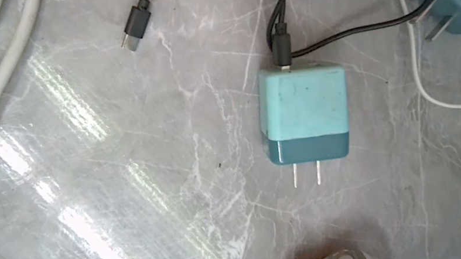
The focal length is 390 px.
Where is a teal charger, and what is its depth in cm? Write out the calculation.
Position in the image: (304, 97)
Opposite edges: (299, 65), (308, 162)
Apparent size = sqrt((308 - 299)^2 + (162 - 65)^2) = 97 px
True size: about 4.6 cm
Depth = focal length * true size / apparent size = 390 * 4.6 / 97 = 18.5 cm
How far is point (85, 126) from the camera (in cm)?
21.9
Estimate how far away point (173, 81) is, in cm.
21.8
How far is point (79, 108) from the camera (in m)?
0.217
